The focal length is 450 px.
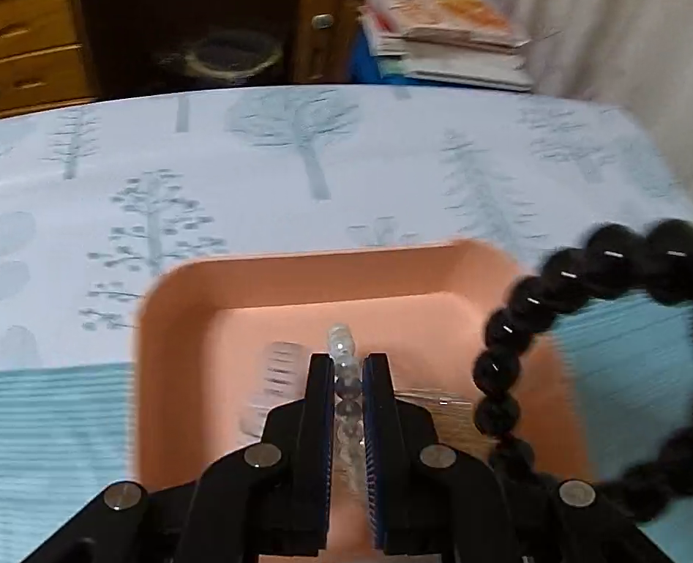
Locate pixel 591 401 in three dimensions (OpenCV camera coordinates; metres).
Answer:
(0.140, 0.070, 0.224)

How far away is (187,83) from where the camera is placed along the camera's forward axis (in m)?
1.031

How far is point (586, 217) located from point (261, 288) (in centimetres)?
23.9

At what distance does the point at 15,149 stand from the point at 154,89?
95.6cm

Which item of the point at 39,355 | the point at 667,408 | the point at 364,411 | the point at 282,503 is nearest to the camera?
the point at 282,503

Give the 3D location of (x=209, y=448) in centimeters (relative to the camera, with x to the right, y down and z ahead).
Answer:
(-6.1, 7.6, 18.8)

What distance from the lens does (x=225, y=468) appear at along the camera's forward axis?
0.252ft

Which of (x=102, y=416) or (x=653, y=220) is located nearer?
(x=102, y=416)

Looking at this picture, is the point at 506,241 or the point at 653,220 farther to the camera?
the point at 653,220

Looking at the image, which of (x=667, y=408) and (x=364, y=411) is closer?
(x=364, y=411)

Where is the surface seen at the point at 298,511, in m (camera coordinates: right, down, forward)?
(-0.008, 0.040, 0.071)

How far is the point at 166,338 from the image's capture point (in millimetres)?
192

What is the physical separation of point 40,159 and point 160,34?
1041mm

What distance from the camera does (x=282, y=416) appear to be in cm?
9.7

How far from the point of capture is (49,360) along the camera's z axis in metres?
0.195

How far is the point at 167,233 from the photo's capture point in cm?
24.4

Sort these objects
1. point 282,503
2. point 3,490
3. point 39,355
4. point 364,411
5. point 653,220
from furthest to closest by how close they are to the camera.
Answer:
point 653,220, point 39,355, point 3,490, point 364,411, point 282,503

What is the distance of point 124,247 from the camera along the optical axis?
0.235m

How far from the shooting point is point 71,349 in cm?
20.1

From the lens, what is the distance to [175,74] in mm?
1025

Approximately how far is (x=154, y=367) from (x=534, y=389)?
169 millimetres

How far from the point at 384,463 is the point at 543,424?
13.4 cm

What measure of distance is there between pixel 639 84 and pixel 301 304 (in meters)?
0.557
